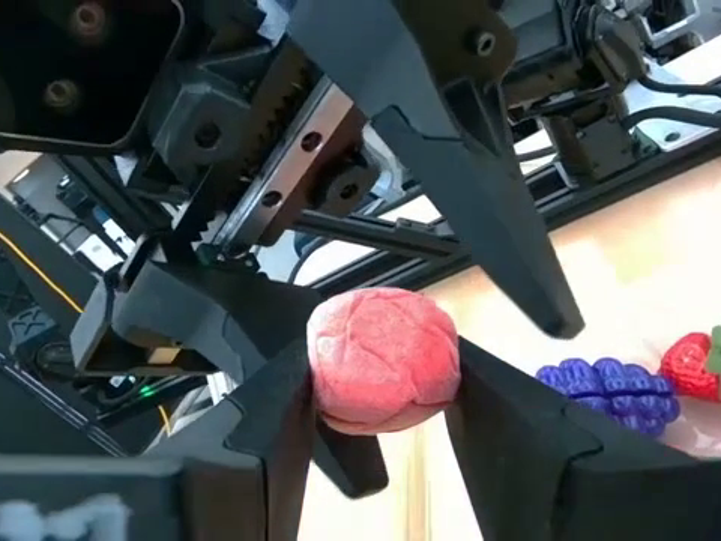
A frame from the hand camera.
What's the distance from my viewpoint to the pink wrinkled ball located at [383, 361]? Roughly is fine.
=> The camera is 9 cm from the pink wrinkled ball located at [383, 361].
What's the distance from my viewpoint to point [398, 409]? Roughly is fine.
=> The camera is 9 cm from point [398, 409].
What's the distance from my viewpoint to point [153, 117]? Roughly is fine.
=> The camera is 12 cm from point [153, 117].
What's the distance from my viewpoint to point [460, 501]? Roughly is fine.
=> The camera is 27 cm from point [460, 501].
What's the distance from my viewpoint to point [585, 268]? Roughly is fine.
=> The camera is 35 cm from point [585, 268].
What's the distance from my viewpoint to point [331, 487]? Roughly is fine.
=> The camera is 33 cm from point [331, 487].
